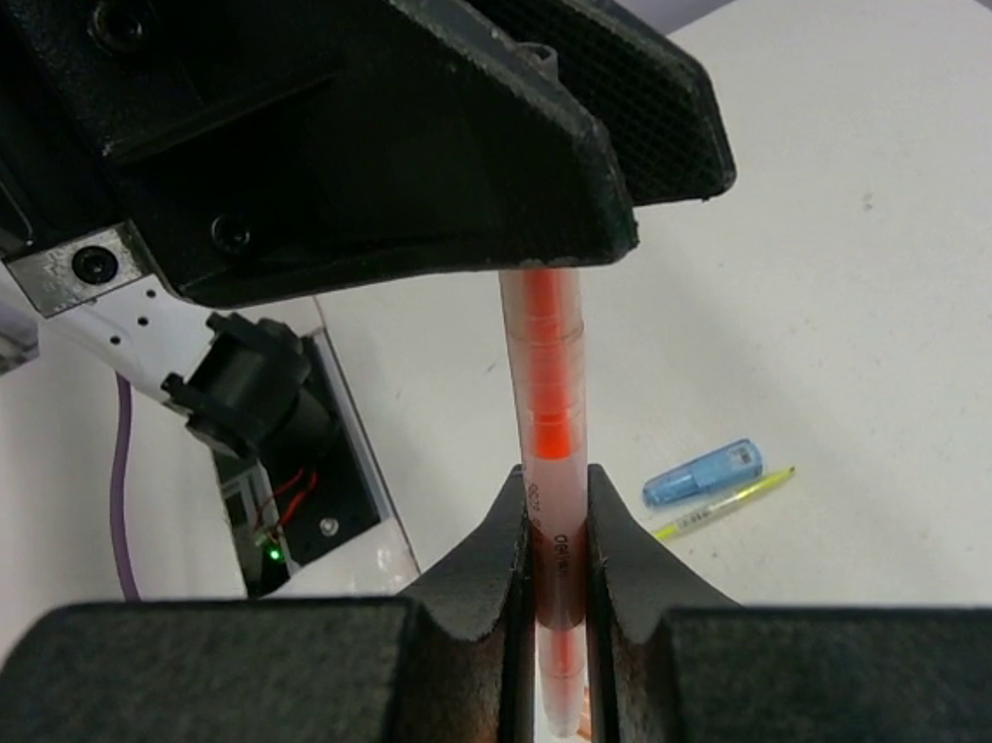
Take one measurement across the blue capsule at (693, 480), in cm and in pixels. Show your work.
Real size ~ 8.5 cm
Endpoints: (646, 500), (759, 454)
Size in the image = sqrt((759 - 646)**2 + (500 - 454)**2) = 122 px
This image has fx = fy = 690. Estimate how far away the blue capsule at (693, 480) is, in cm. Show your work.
Depth = focal length * real size / size in the image = 690 * 8.5 / 122 = 48.1 cm
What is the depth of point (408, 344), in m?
0.596
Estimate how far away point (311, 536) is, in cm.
51.1
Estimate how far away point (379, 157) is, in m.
0.078
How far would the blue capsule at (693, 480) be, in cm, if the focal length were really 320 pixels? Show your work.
Depth = focal length * real size / size in the image = 320 * 8.5 / 122 = 22.3 cm
